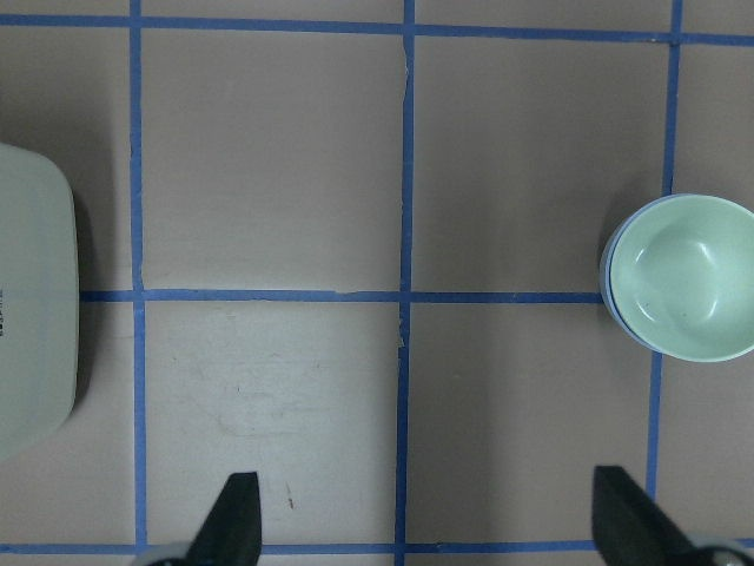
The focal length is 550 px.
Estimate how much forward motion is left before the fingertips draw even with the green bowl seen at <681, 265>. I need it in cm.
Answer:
34.7 cm
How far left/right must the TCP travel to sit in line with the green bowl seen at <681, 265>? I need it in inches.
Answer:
right: 10.2 in
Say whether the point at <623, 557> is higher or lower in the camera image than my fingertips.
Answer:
lower
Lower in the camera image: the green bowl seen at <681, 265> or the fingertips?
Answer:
the fingertips
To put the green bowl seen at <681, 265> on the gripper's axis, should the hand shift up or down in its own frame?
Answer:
up
